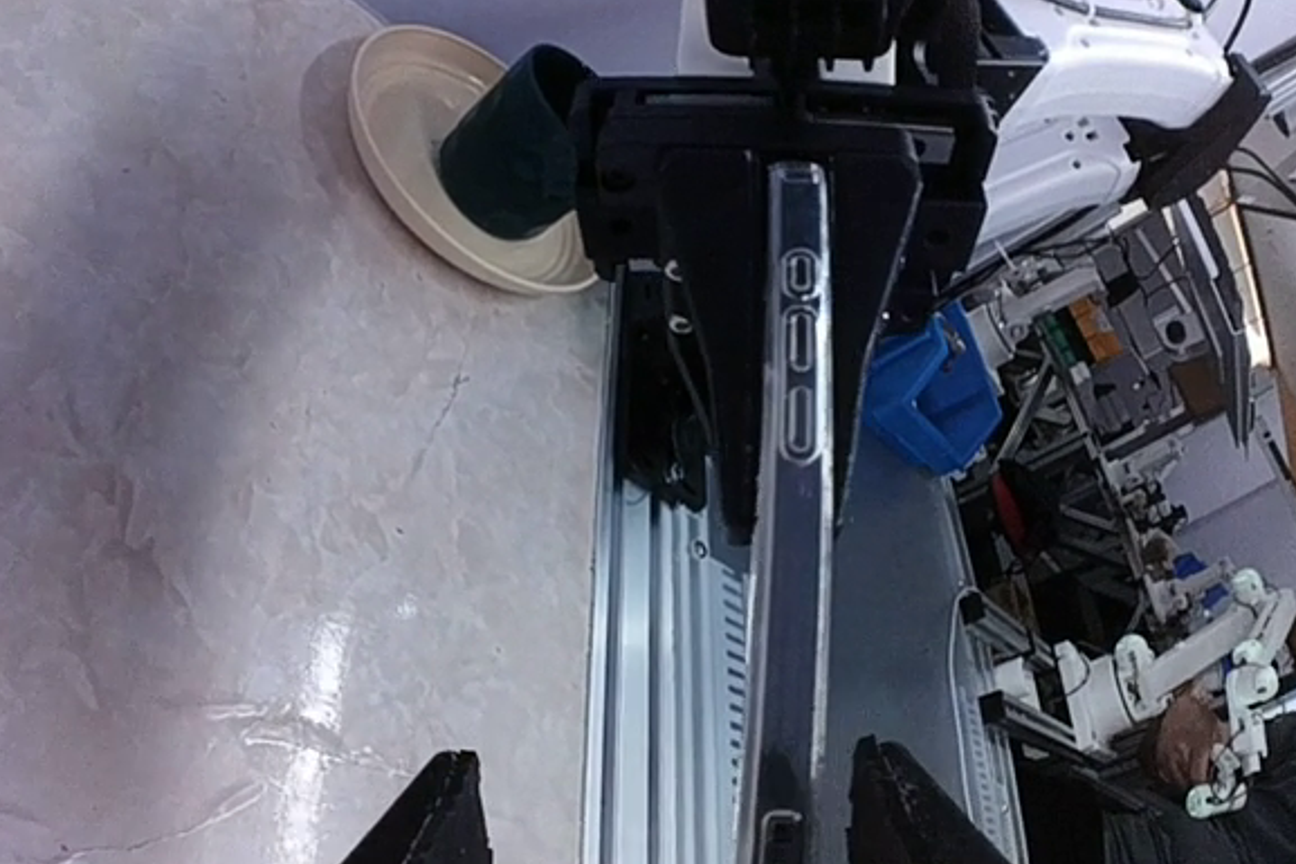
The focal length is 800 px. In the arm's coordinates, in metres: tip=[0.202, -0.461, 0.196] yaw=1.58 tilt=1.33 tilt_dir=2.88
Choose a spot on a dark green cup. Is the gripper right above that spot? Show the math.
Dark green cup: pixel (508, 160)
Going straight down, the gripper lands at: (216, 853)
Offset right in the picture ≈ 0.026 m
Offset up in the picture ≈ 0.344 m
Picture right, in the arm's axes = (cos(yaw), sin(yaw)) = (cos(1.58), sin(1.58)) = (-0.009, 1.000)
Picture up, in the arm's axes = (-sin(yaw), cos(yaw)) = (-1.000, -0.009)
Move = offset right × picture right + offset up × picture up = 0.026 × (-0.009, 1.000) + 0.344 × (-1.000, -0.009) = (-0.344, 0.023) m
Goal = tip + move = (0.202, -0.461) + (-0.344, 0.023) = (-0.142, -0.438) m
Distance to move = √((-0.344)² + 0.023²) = 0.345 m
Lined up (within 0.02 m)? 0.345 ≥ 0.02, so no
